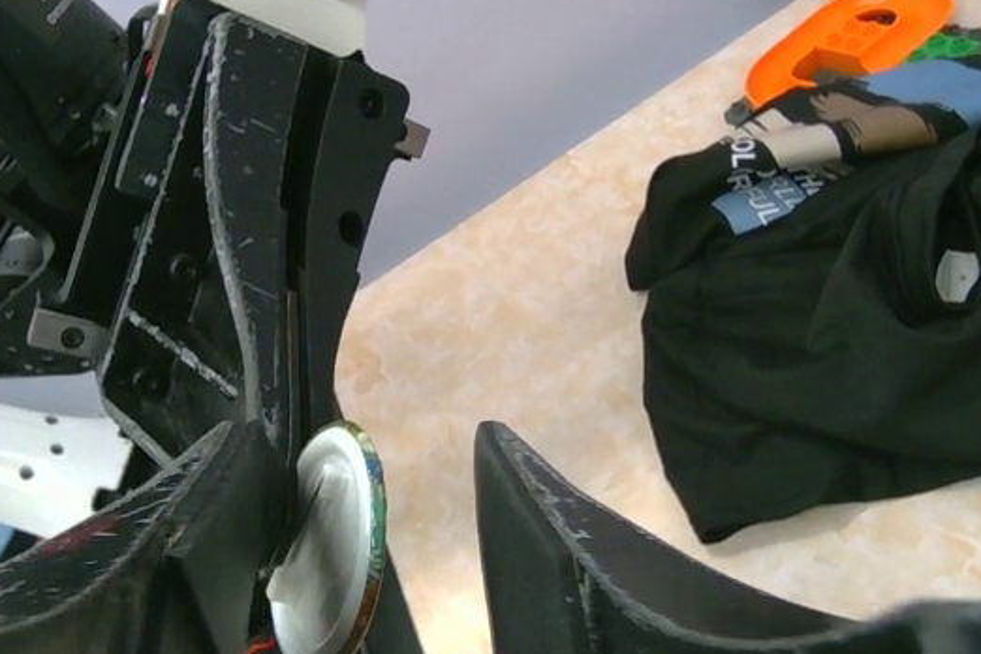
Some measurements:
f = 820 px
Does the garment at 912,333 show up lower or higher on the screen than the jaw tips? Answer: The garment at 912,333 is higher in the photo.
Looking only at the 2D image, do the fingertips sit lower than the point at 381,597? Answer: No.
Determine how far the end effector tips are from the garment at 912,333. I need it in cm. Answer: Estimated at 31.8 centimetres.
